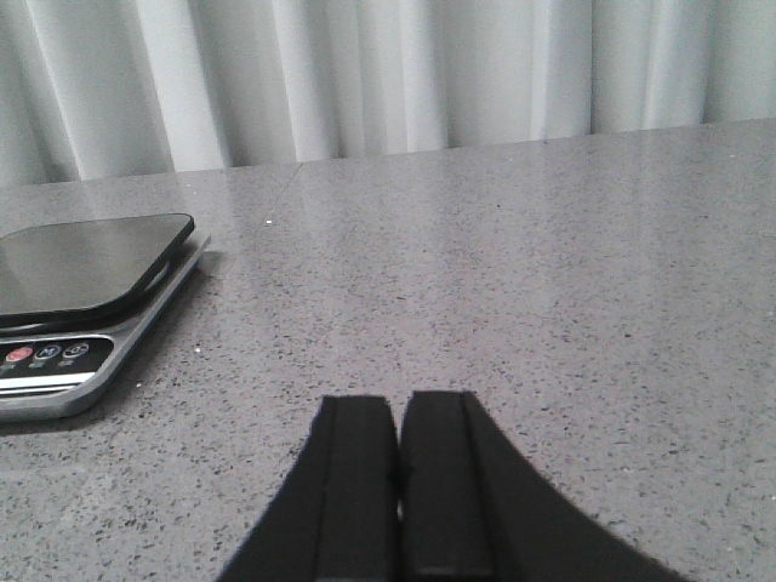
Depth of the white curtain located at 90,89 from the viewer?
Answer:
0.683 m
